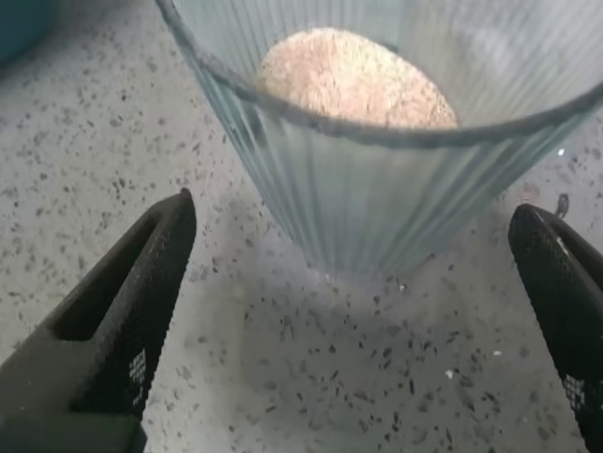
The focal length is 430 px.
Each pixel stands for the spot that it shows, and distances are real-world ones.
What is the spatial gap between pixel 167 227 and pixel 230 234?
0.064 m

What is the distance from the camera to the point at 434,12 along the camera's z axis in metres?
0.129

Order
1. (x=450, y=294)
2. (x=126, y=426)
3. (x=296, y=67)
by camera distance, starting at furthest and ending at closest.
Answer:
(x=450, y=294) → (x=296, y=67) → (x=126, y=426)

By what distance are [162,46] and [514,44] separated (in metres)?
0.152

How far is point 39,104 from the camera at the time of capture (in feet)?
0.629

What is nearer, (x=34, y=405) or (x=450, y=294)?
(x=34, y=405)

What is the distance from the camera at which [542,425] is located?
13.7 cm

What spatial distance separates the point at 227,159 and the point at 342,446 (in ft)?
0.375

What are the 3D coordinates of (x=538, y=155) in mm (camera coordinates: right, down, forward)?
(39, -12, 69)

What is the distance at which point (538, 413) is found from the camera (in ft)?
0.455

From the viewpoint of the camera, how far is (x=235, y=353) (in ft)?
0.496

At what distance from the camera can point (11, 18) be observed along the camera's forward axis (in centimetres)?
17.4

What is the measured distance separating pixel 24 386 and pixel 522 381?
142mm

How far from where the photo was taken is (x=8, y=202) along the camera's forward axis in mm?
176

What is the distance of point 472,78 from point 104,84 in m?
0.154

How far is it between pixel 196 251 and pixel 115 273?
0.074m

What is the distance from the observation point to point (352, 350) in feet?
0.489

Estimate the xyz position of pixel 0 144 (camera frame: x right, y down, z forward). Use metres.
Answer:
(-0.127, -0.034, 0.186)

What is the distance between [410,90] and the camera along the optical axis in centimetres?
14.5

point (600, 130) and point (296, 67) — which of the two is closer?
point (296, 67)

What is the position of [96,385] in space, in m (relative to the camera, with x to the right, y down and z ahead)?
(-0.033, 0.026, 0.070)

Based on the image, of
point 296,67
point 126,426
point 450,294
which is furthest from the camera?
point 450,294
